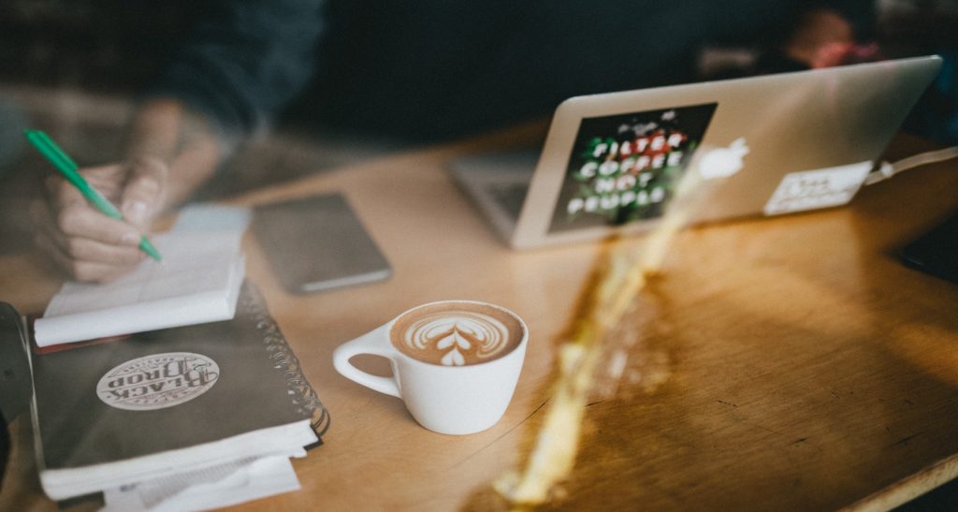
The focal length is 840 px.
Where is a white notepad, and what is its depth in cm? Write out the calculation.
Position in the image: (158, 285)
Endpoints: (37, 343), (248, 220)
Span in the image = sqrt((248 - 37)^2 + (343 - 220)^2) = 244 px
True span: about 15.7 cm
Distance = focal length * true span / span in the image = 840 * 15.7 / 244 = 54.0 cm
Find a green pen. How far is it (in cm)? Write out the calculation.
Position in the image: (79, 182)
Endpoints: (28, 129), (159, 260)
Span in the image = sqrt((159 - 28)^2 + (260 - 129)^2) = 185 px
True span: about 11.9 cm
Distance = focal length * true span / span in the image = 840 * 11.9 / 185 = 54.0 cm
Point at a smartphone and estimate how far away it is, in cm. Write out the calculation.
Position in the image: (318, 244)
Endpoints: (253, 220), (391, 271)
Span in the image = sqrt((391 - 253)^2 + (271 - 220)^2) = 147 px
True span: about 11.0 cm
Distance = focal length * true span / span in the image = 840 * 11.0 / 147 = 62.9 cm
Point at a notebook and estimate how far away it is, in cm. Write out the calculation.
Position in the image: (706, 140)
Endpoints: (472, 197), (932, 79)
Span in the image = sqrt((932 - 472)^2 + (197 - 79)^2) = 475 px
True span: about 34.8 cm
Distance = focal length * true span / span in the image = 840 * 34.8 / 475 = 61.5 cm
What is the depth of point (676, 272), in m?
0.62
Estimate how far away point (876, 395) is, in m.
0.51
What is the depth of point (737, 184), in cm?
65.0
